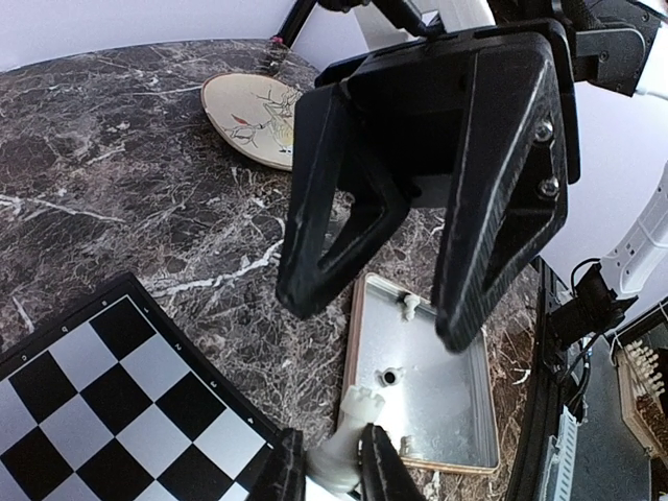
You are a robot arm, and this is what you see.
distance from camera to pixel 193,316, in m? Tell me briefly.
The camera sees pixel 193,316 at a depth of 0.239 m.
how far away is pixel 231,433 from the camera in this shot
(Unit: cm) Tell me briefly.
Relative to the camera, pixel 231,433 sits at a depth of 18.8 cm.
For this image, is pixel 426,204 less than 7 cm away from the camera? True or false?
False
